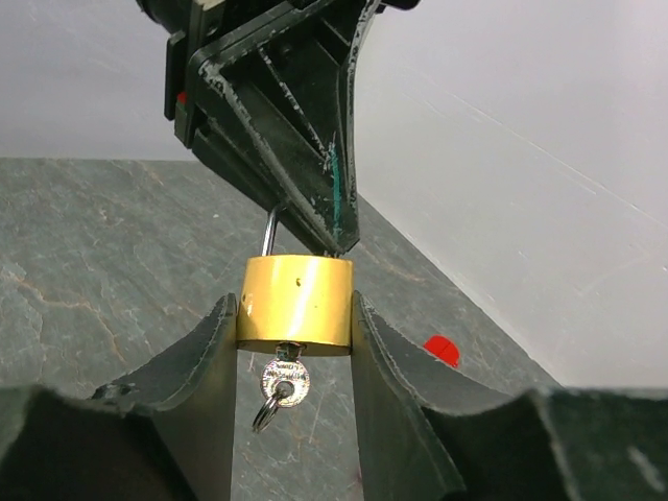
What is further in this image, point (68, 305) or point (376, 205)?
point (376, 205)

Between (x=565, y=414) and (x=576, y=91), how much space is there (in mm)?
674

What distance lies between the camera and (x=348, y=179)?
17.8cm

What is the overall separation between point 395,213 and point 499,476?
0.792 meters

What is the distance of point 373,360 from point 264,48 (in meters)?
0.124

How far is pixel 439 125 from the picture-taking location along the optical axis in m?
0.743

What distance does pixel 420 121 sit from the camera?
767 millimetres

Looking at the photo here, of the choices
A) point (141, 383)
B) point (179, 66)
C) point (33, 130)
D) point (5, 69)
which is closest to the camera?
point (141, 383)

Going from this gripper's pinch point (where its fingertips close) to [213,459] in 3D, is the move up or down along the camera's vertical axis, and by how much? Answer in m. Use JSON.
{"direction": "down", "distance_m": 0.024}

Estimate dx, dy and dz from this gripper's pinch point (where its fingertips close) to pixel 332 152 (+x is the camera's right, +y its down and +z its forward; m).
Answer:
(0.011, -0.056, 0.029)

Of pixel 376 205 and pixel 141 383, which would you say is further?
pixel 376 205

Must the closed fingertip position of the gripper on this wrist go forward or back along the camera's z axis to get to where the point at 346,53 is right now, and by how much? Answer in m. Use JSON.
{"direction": "forward", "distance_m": 0.035}

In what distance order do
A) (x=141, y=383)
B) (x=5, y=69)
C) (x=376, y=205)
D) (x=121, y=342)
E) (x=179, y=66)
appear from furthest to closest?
(x=376, y=205) > (x=5, y=69) > (x=121, y=342) > (x=179, y=66) > (x=141, y=383)

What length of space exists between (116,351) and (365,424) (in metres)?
0.359

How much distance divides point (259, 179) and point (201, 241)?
0.416 metres

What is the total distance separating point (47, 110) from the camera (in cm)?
60.2

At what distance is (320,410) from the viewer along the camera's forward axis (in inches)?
17.20

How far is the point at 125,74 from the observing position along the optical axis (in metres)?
0.639

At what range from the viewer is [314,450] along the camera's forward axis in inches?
15.75

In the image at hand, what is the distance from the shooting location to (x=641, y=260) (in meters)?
0.573

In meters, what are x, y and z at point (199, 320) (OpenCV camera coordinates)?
(-0.141, 0.074, 0.464)

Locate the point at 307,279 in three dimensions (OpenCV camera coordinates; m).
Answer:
(-0.009, 0.009, 0.144)

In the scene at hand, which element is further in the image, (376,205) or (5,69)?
(376,205)

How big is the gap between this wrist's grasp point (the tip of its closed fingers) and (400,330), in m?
0.457

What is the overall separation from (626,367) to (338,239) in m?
0.581

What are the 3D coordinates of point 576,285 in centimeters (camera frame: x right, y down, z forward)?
(32.4, 4.7, 62.6)

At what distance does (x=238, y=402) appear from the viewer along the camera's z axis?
408 millimetres
